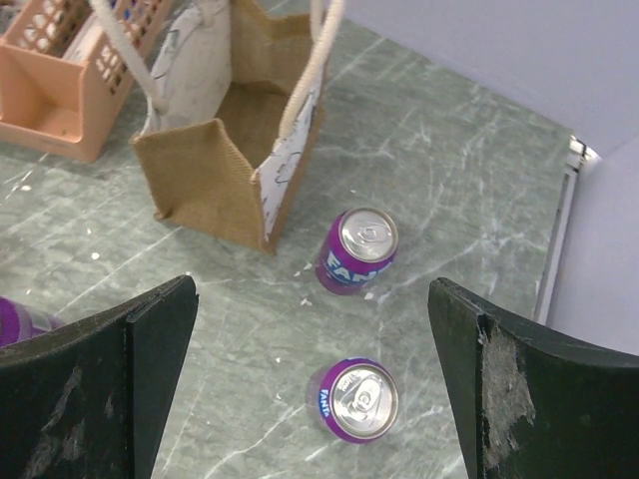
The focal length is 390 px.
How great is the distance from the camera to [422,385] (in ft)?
1.396

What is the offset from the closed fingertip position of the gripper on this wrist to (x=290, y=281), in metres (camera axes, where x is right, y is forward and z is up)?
(-0.038, 0.290, -0.034)

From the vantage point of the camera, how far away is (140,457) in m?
0.102

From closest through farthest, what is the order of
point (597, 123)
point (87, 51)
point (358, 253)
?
point (358, 253)
point (87, 51)
point (597, 123)

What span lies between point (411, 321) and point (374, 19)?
447 mm

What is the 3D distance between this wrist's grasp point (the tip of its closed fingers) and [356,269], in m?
0.206

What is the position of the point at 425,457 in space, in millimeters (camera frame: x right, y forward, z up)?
(102, 400, -227)

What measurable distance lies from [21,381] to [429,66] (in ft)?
2.093

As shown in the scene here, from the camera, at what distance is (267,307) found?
42.5 centimetres

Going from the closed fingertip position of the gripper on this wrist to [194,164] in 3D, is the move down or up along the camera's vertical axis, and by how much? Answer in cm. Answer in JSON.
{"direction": "up", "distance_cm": 8.3}

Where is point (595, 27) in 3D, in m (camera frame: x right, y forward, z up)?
(0.326, 0.471, 0.254)

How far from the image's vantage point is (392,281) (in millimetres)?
461

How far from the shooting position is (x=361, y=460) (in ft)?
1.274

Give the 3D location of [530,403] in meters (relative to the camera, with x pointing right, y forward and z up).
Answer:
(0.042, 0.079, -0.034)

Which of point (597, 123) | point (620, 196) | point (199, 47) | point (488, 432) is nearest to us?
point (488, 432)

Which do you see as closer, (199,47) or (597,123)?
(199,47)

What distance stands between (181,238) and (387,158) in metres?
0.279

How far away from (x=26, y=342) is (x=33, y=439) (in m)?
0.024

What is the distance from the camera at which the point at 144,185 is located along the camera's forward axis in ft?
1.480

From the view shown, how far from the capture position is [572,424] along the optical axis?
0.219ft

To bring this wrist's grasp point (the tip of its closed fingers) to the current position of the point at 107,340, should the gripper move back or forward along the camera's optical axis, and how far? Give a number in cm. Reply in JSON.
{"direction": "back", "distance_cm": 6.4}

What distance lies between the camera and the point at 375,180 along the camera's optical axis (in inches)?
19.94

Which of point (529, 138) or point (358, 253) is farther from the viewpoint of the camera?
point (529, 138)

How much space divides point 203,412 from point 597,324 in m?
0.443

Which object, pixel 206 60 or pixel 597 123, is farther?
pixel 597 123

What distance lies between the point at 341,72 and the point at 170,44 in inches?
10.99

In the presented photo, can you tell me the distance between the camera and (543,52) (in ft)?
1.716
